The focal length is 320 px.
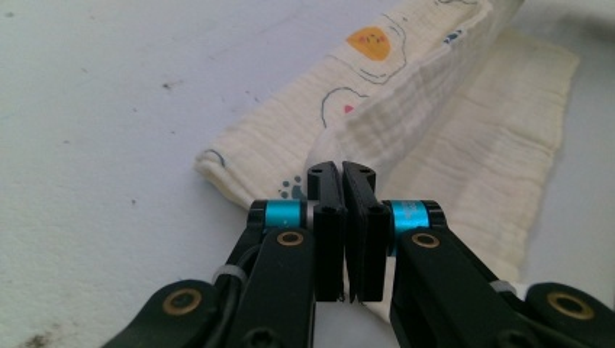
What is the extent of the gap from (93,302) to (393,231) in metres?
0.119

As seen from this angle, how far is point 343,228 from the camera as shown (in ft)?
0.261

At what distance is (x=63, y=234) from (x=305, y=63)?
0.179 meters

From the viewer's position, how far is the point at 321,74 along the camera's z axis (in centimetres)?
21.8

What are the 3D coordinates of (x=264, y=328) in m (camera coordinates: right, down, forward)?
(-0.007, 0.024, 0.048)

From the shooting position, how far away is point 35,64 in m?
0.208

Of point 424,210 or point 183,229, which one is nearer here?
point 424,210

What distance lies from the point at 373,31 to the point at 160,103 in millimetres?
169

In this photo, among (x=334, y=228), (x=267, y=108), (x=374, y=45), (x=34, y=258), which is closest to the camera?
(x=334, y=228)

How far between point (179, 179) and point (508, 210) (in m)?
0.173

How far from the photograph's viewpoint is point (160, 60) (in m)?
0.221

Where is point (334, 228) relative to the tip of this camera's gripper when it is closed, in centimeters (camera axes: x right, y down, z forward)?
(-0.3, 0.6, -3.5)

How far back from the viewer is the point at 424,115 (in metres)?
0.178

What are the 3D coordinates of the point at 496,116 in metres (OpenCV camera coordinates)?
(0.129, -0.039, 0.213)

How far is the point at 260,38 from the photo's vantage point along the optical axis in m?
0.249

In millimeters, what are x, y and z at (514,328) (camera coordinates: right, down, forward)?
(31, 23, 47)

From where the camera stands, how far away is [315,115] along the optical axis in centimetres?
19.4

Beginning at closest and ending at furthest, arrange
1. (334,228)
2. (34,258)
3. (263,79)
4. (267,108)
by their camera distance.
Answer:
1. (334,228)
2. (34,258)
3. (267,108)
4. (263,79)

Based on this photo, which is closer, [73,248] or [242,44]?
[73,248]

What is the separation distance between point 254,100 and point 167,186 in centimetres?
7.8

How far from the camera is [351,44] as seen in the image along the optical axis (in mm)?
239

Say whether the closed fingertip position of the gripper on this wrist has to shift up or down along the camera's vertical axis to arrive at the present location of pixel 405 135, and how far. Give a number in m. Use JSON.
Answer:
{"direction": "up", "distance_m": 0.029}

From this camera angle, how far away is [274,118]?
0.614ft

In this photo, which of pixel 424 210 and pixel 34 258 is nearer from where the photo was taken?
pixel 424 210

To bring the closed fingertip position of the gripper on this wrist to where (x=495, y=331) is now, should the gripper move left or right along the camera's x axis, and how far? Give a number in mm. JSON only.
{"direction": "right", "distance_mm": 19}

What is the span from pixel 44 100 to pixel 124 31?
86mm

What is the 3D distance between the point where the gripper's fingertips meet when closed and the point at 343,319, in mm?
53
